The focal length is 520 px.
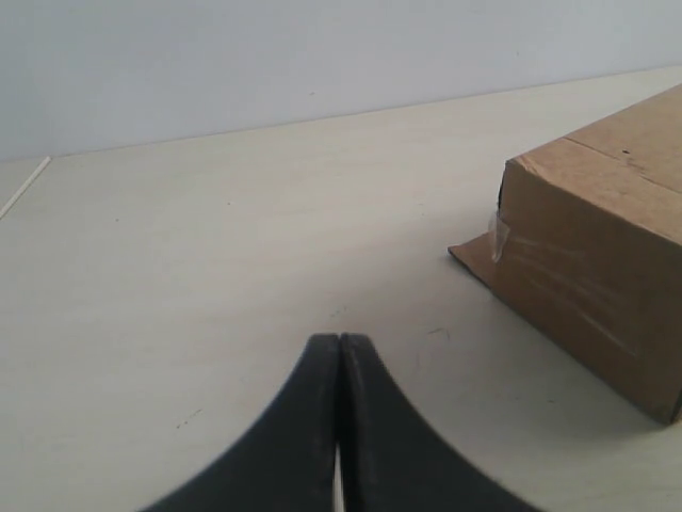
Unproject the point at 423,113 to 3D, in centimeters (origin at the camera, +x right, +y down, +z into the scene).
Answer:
(10.0, -14.0, 62.1)

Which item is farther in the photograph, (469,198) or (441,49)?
(441,49)

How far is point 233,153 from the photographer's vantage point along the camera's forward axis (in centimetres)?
60.2

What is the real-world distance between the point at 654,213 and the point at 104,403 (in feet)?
1.068

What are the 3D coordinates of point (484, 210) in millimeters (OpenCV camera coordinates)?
(123, -18, 444)

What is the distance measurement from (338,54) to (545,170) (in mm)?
370

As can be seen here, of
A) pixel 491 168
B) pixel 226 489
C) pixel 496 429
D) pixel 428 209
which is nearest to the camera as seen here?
pixel 226 489

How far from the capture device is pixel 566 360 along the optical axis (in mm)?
310

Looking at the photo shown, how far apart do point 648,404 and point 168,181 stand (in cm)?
47.0

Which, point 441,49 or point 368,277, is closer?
point 368,277

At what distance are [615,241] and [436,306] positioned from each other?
132mm

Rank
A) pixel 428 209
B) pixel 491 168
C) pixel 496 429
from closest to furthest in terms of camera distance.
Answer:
pixel 496 429 → pixel 428 209 → pixel 491 168

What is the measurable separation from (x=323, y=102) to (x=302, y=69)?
0.048m

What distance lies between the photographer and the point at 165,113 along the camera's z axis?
2.062ft

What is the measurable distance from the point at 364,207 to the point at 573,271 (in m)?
0.218

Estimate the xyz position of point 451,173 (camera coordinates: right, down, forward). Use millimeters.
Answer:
(107, -56, 502)

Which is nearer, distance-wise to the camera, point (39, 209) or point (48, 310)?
point (48, 310)

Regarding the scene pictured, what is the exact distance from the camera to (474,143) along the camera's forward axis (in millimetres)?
545

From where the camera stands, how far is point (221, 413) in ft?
1.024

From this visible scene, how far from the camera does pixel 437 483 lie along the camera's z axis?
0.211ft

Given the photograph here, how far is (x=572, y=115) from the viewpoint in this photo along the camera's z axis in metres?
0.567

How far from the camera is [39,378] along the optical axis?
35.5cm

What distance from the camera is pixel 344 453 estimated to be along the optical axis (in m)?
0.098
